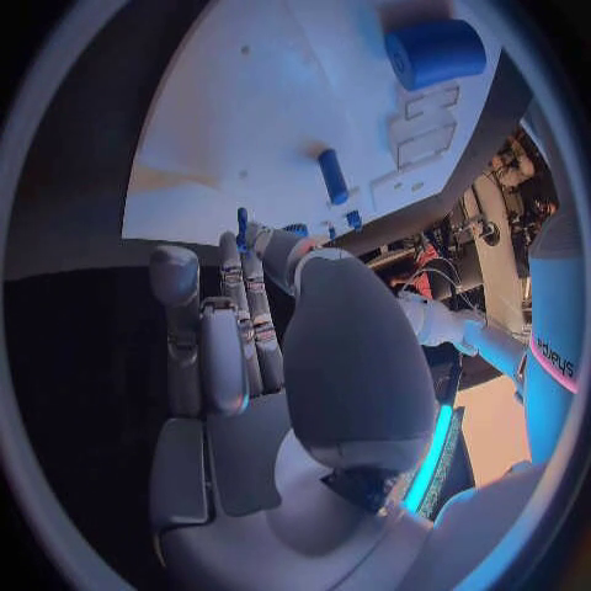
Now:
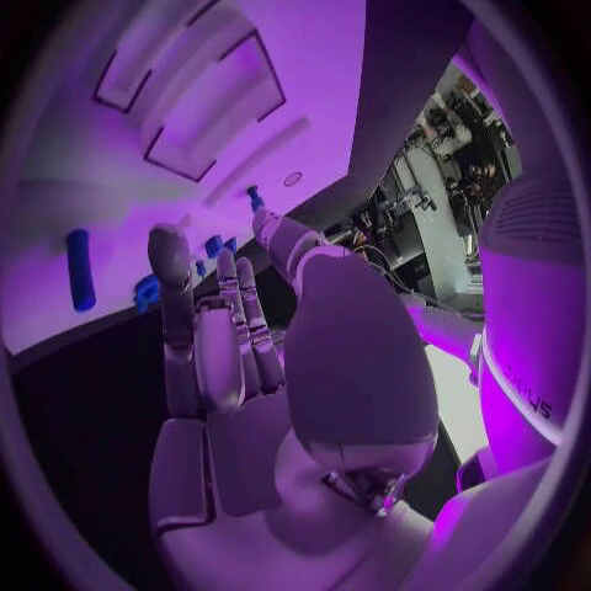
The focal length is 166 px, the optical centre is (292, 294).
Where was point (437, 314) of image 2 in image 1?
[495, 332]
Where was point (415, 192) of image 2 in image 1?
[480, 221]
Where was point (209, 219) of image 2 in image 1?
[364, 197]
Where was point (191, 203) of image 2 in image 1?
[366, 180]
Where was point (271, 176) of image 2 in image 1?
[408, 182]
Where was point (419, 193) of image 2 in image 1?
[483, 223]
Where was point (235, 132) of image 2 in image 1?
[421, 153]
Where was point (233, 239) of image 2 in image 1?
[360, 220]
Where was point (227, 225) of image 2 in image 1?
[366, 206]
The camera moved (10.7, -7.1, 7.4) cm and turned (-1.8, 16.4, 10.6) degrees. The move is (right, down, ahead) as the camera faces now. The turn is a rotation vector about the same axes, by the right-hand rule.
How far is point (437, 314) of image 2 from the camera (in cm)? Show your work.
Same point in image 1: (495, 332)
Lens distortion: too large to triangulate
Estimated depth: about 38.0 cm
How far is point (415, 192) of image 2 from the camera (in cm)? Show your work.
Same point in image 1: (480, 221)
Lens distortion: too large to triangulate
Estimated depth: about 106.1 cm
